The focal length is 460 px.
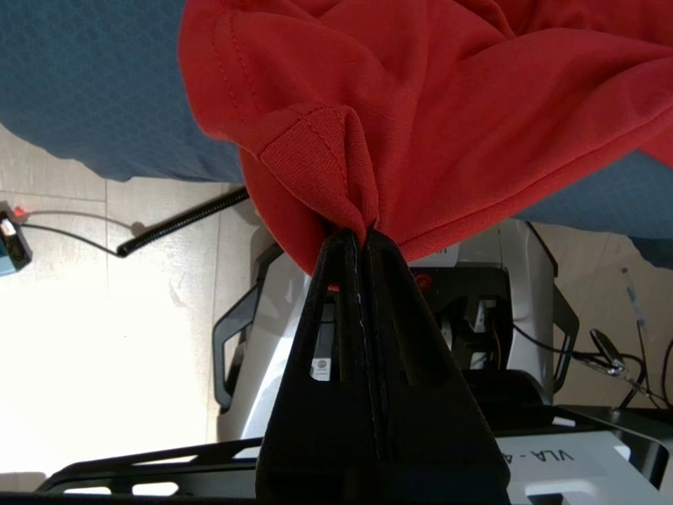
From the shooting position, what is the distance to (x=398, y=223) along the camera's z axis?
0.159 meters

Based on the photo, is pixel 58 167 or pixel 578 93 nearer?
pixel 578 93

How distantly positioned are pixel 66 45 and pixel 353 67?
10.7 cm

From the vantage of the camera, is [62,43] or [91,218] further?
[91,218]

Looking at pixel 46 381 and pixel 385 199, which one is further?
pixel 46 381

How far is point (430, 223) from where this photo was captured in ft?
0.521

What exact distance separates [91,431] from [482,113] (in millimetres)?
984

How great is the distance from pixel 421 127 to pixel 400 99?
0.018 metres

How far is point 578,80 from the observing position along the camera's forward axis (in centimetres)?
18.0

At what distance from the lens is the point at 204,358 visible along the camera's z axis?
2.830 feet

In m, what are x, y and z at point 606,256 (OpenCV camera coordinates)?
(0.546, 0.009, 0.949)

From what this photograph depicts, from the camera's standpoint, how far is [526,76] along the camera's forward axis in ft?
0.575

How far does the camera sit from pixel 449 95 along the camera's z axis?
6.85 inches

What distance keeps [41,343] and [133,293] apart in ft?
0.642

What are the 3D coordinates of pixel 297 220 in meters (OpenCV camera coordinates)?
(-0.012, -0.009, 0.138)

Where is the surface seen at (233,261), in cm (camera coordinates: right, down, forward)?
(-18.3, 1.8, 79.6)

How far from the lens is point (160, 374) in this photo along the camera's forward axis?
85.1cm

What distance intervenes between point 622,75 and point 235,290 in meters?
0.718

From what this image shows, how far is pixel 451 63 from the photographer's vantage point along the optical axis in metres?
0.178

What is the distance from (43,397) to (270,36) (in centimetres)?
93.7

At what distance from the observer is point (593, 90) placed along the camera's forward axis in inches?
6.99
